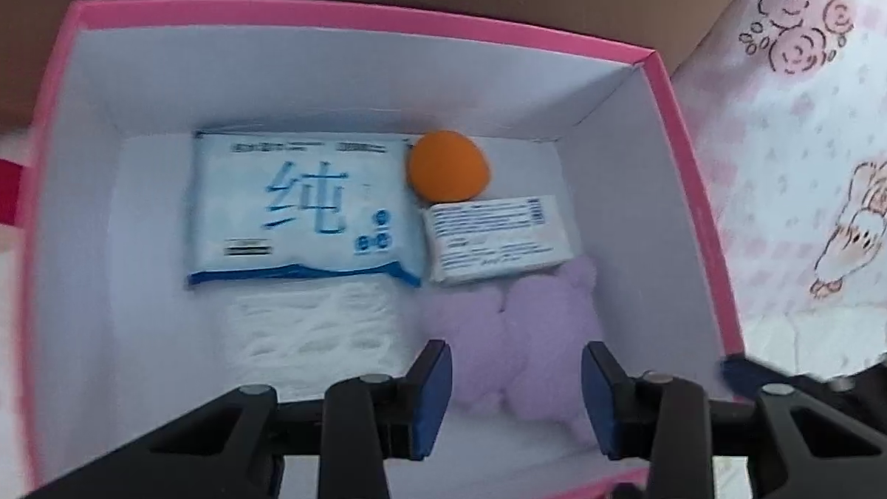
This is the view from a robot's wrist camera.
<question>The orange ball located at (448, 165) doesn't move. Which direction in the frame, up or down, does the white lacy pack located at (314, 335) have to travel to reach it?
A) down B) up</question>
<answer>B) up</answer>
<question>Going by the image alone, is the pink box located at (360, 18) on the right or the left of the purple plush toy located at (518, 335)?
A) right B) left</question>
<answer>B) left</answer>
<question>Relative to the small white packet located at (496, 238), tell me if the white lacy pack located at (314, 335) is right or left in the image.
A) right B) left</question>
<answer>B) left</answer>
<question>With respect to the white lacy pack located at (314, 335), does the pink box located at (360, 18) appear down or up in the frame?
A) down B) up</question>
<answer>B) up</answer>
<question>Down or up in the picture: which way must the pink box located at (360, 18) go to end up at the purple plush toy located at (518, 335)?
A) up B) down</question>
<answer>B) down</answer>
